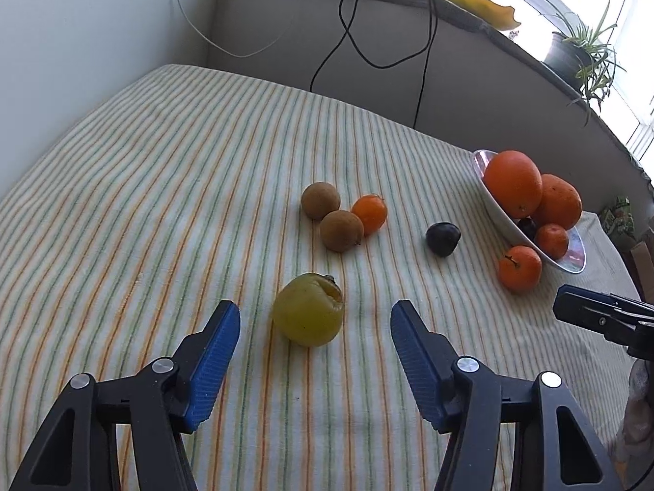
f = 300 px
After a horizontal flip of the image, would the yellow-green fruit located at (309, 308) sit on the right side of the dark fruit located at (443, 237)?
yes
False or true: from the camera, it is false that the dark fruit located at (443, 237) is left of the yellow-green fruit located at (309, 308)?
true
